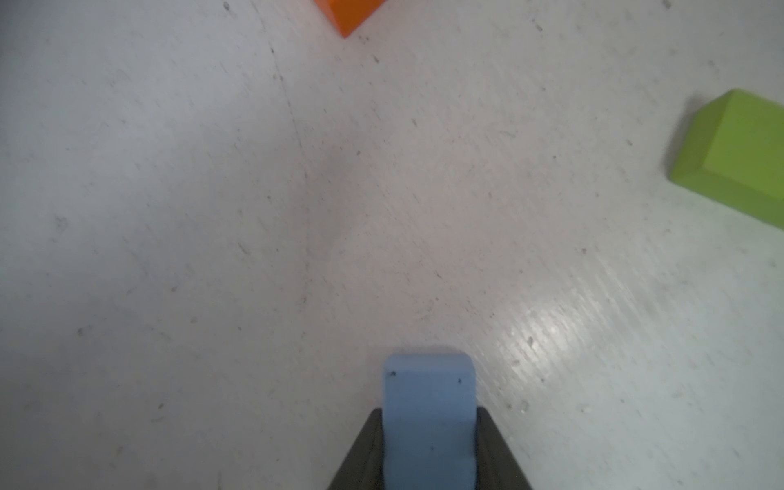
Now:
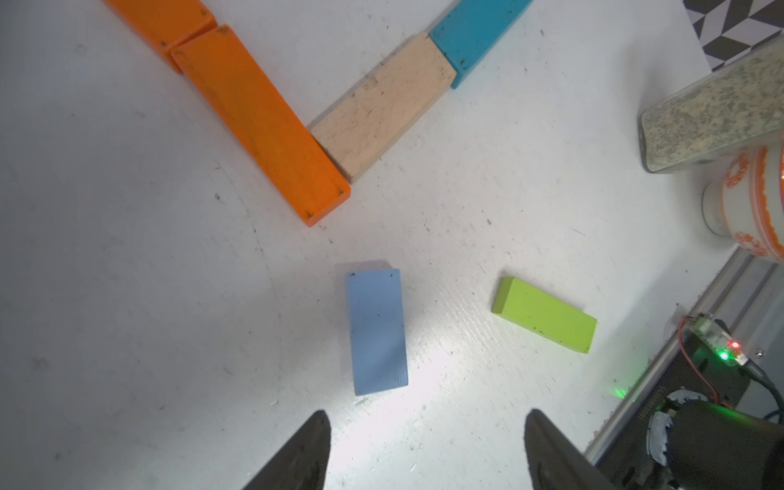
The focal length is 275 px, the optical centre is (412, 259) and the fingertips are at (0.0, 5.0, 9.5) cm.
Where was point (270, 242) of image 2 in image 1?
[292, 66]
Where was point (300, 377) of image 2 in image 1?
[335, 267]
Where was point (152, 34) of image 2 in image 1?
out of view
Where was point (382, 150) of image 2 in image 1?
out of view
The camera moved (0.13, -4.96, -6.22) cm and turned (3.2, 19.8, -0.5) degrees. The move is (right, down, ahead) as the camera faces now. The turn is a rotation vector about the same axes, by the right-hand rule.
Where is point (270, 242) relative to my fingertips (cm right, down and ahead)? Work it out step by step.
Same point in image 1: (292, 66)
Lens distortion: small
With the camera's turn undone = (292, 66) rotated by (-3.2, -19.8, 0.5) degrees = (164, 42)
Parallax in y = 42 - 242 = -200 px
Pixels from centre = 42 - 259 = -217 px
Depth = (focal length * move down - pixels from centre * move ahead) / parallax = (275 * (-4.96) - (-217) * (-6.22)) / (-200) = (-1364 - 1349.74) / (-200) = -2713.74 / (-200) = 13.6 cm
Right of the camera = (x - centre x) * depth / focal length = (270 - 412) * 13.6 / 275 = -7.0 cm
Down from the camera = (y - centre y) * depth / focal length = (242 - 259) * 13.6 / 275 = -0.8 cm
Offset = (right, down, depth) - fingertips = (-7.0, -0.8, 13.6) - (0.0, 5.0, 9.5) = (-7.0, -5.8, 4.1) cm
Between the fingers? no
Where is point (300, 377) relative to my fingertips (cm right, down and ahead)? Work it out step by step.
Same point in image 1: (335, 267)
Lens distortion: small, but non-square pixels can throw off triangulation
Depth ≈ 14.1 cm
Right of the camera ≈ -5.8 cm
Down from the camera ≈ 5.7 cm
Offset = (right, down, depth) - fingertips = (-5.8, 5.7, 14.1) - (0.0, 5.0, 9.5) = (-5.8, 0.7, 4.6) cm
Between the fingers? no
